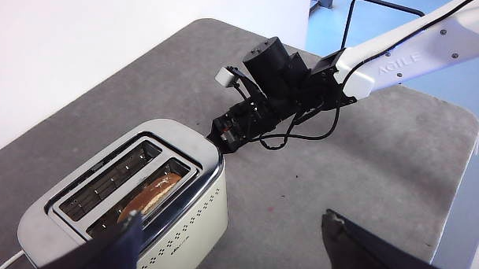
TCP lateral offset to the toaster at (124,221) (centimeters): 3.6 to the left
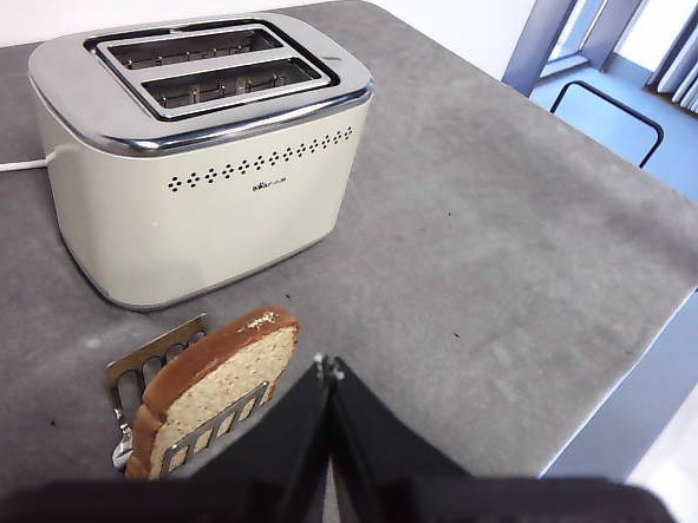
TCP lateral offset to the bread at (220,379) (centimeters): 5.9 to the left
